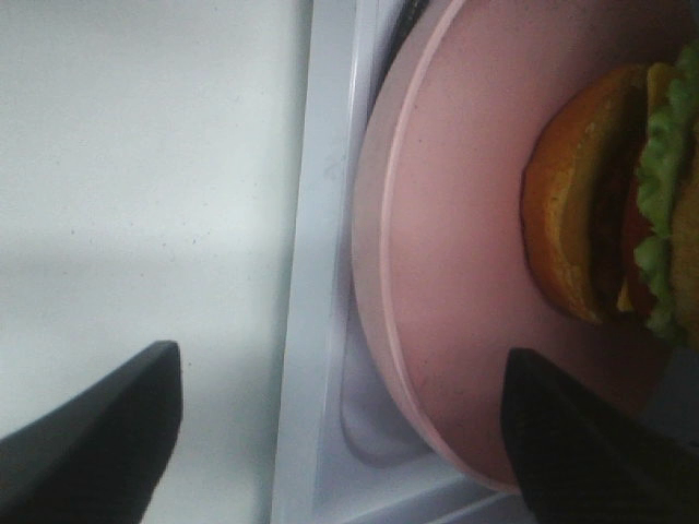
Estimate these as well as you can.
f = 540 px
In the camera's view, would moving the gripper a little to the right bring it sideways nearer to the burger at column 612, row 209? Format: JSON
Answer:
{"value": "yes"}
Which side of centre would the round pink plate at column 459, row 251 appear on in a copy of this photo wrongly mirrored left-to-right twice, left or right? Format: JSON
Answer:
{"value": "right"}
